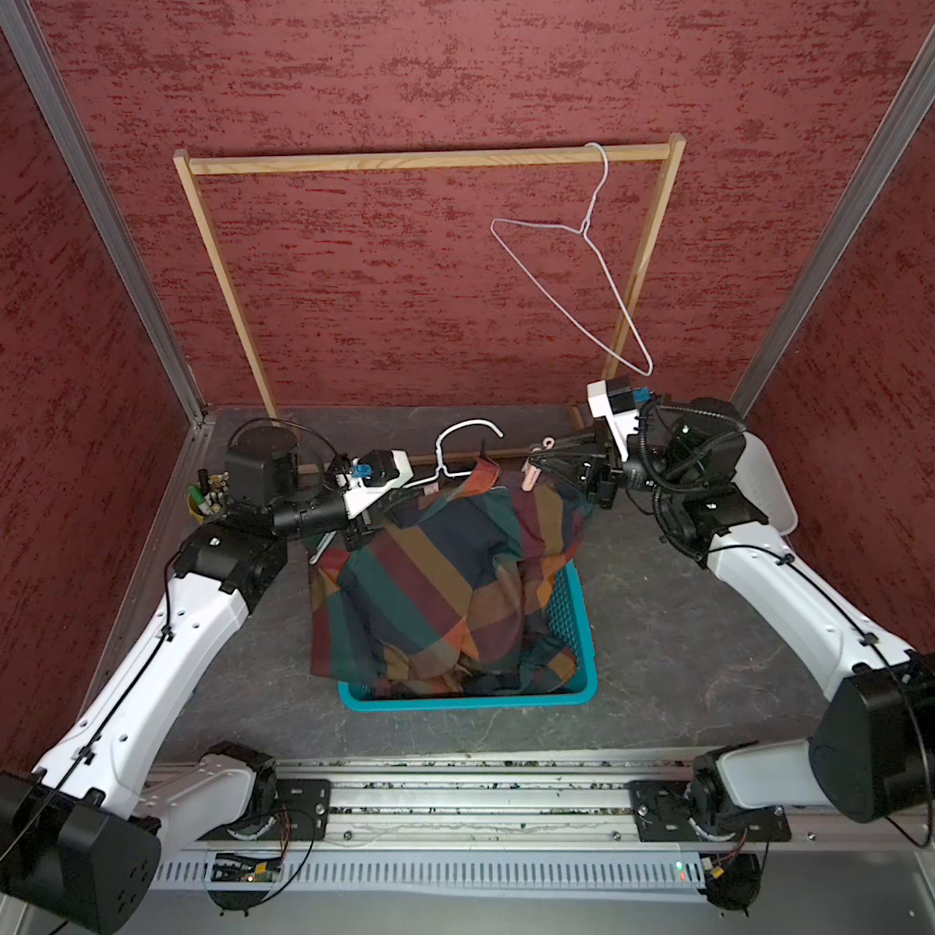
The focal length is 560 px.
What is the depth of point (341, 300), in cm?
105.0
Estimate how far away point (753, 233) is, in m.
0.95
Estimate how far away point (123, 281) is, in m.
0.99
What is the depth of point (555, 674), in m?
0.76
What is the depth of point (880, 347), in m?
0.87
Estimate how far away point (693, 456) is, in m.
0.58
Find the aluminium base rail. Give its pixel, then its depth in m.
(504, 838), 0.738 m
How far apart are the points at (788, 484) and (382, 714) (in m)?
0.84
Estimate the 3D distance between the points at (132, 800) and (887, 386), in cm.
106.8
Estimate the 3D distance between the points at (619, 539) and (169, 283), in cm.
94.8
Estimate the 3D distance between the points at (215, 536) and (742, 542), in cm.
51.6
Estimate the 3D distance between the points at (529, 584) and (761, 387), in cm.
76.0
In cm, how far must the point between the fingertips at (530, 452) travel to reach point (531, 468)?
2.1
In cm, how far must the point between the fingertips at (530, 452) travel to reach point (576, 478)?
6.3
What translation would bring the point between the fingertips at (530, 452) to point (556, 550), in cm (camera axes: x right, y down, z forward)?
4.2, 12.7, 4.6
